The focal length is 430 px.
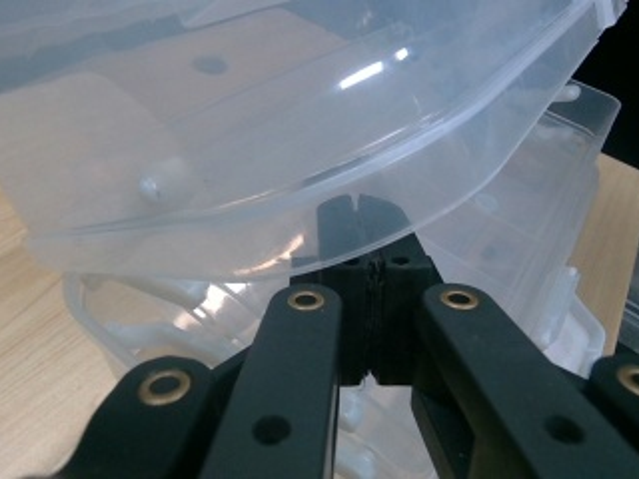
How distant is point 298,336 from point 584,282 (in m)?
0.389

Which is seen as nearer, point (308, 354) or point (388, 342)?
point (308, 354)

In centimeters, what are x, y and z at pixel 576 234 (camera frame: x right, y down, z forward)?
(24.9, -0.5, 41.7)

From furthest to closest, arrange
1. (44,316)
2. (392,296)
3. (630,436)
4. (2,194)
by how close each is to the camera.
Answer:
(2,194), (44,316), (392,296), (630,436)

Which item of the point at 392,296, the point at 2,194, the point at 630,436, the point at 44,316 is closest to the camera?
the point at 630,436

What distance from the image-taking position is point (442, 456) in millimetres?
70

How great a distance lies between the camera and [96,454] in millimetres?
49

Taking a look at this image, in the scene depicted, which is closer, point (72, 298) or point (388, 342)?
point (388, 342)

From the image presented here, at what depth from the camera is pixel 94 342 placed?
0.272m

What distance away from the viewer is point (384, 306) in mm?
88

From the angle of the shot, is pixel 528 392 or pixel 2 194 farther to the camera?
pixel 2 194

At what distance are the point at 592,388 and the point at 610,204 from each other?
494 millimetres

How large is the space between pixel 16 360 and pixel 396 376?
0.264m

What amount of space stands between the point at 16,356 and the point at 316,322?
0.879ft

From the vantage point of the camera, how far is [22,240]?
31.7 centimetres

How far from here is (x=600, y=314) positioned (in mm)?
353

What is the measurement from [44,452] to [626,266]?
47.1cm

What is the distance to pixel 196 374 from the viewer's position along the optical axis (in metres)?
0.062

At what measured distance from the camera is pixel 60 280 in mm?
299

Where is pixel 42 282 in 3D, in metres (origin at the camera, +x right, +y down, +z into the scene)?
(-0.191, 0.030, 0.297)

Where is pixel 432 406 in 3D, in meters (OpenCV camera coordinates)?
(0.020, 0.030, 0.077)

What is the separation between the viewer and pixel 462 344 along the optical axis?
2.58 inches

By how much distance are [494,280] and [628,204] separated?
0.235 metres
